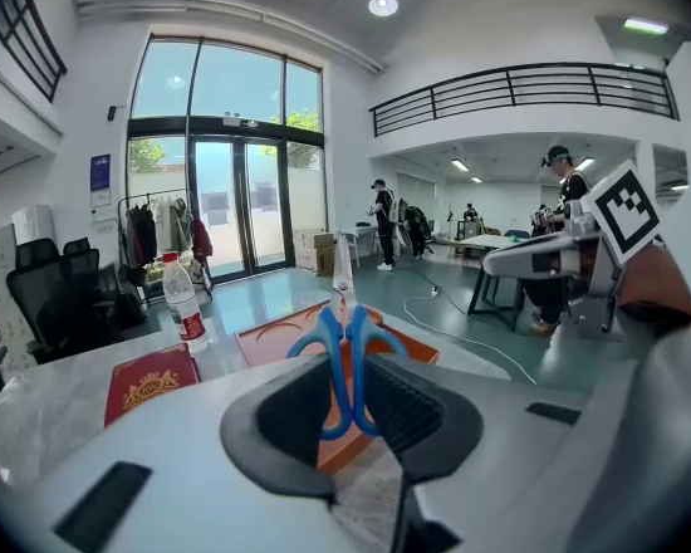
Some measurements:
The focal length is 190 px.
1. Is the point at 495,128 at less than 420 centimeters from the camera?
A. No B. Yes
B
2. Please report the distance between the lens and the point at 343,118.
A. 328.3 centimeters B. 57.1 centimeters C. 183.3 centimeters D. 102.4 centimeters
A
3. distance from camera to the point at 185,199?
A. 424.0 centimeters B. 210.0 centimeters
B
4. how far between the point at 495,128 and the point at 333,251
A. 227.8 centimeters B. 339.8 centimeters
B
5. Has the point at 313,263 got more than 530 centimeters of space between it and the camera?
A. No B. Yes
A
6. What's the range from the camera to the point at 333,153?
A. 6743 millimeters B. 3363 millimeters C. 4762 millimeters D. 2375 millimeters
B
